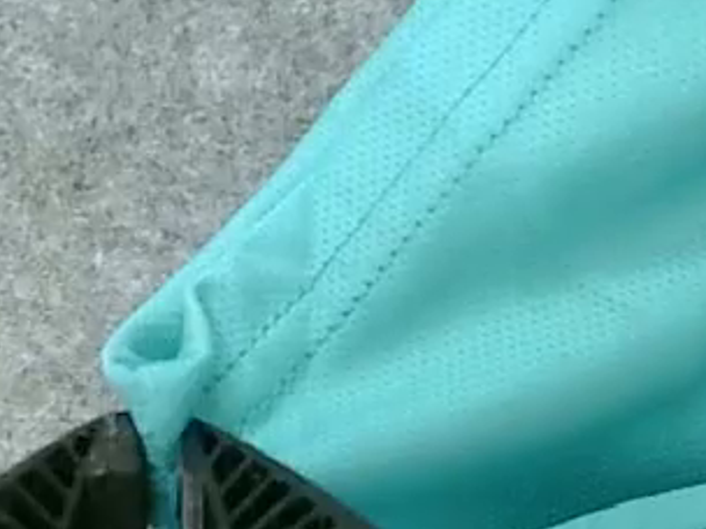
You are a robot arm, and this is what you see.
Measured in 3D, the distance from the spot at pixel 219,435 to the spot at pixel 59,184 is 5.4 cm.
Measured in 3D, the distance from the spot at pixel 521,219 to the teal shirt at 611,249 is 1.3 cm.
Measured in 3D, the distance from the spot at pixel 265,506 to the spot at pixel 519,42 is 6.7 cm.
Measured in 3D, the distance from the spot at pixel 581,309 to the spot at pixel 186,240 is 5.9 cm.
